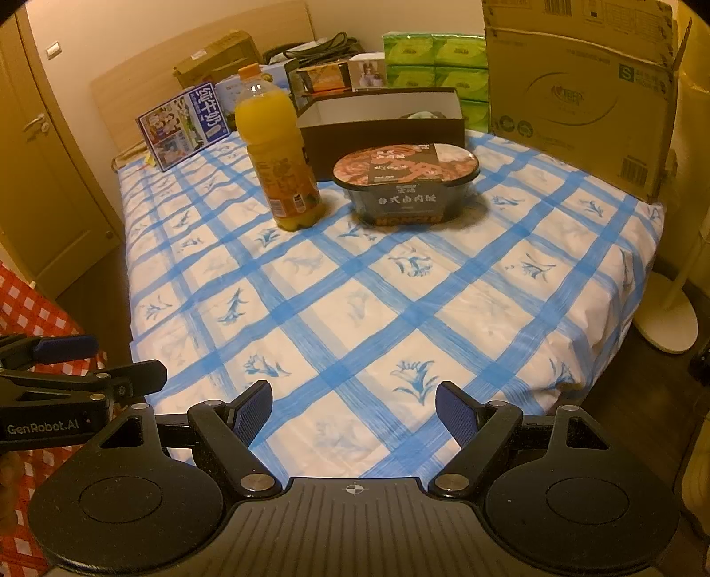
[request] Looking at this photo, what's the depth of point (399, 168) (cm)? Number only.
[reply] 43.3
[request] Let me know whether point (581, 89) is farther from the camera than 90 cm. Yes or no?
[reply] no
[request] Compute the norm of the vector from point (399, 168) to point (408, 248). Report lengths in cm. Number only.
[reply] 11.4
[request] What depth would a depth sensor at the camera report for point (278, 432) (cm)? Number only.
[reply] 30.7
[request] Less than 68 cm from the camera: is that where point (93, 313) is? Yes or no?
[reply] no
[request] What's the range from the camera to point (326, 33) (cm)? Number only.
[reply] 147.9
